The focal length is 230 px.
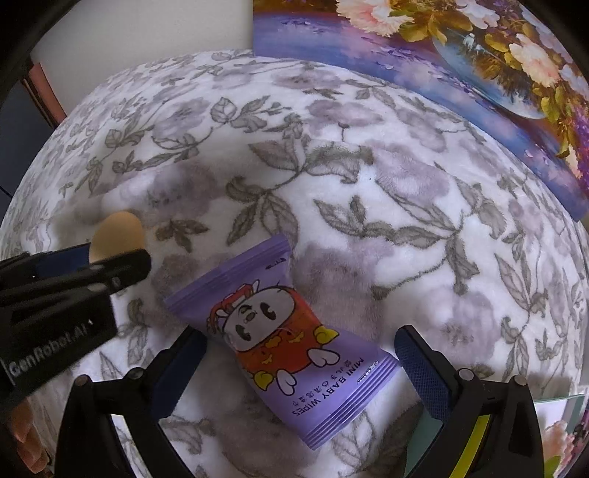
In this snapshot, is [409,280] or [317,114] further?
[317,114]

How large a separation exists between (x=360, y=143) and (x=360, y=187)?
0.148 ft

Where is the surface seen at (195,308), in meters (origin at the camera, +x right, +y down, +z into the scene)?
(-0.044, 0.021, 0.088)

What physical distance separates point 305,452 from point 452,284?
132mm

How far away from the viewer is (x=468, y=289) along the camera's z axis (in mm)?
117

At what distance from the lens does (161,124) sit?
0.549 ft

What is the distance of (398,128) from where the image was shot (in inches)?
6.40

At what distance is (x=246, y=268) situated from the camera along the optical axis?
9.1 centimetres

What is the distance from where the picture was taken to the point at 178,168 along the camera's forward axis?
131 mm

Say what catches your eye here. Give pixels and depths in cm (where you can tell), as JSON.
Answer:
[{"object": "floral fleece blanket", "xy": [368, 191], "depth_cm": 13.7}, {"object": "flower painting", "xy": [459, 74]}, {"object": "sponge", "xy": [117, 235], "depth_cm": 11.2}, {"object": "sealed purple wipes pack", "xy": [290, 339], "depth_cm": 8.1}]

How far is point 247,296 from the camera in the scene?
0.085 meters

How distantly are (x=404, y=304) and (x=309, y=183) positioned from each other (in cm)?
9.4

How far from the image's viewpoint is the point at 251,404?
98 millimetres

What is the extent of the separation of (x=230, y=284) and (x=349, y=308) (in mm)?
62

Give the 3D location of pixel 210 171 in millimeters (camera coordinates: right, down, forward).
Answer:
(-58, -59, 135)

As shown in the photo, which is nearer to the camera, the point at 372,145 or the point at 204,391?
the point at 204,391

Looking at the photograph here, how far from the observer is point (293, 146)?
13.3cm

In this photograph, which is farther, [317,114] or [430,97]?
[430,97]
